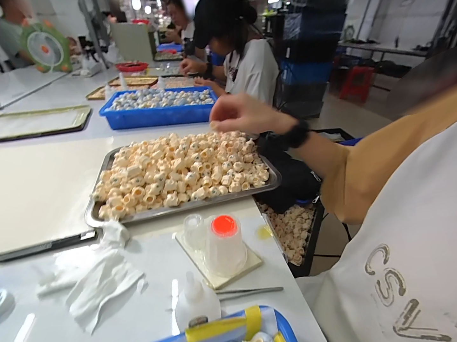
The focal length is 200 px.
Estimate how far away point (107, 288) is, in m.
0.233
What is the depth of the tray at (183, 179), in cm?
41.6
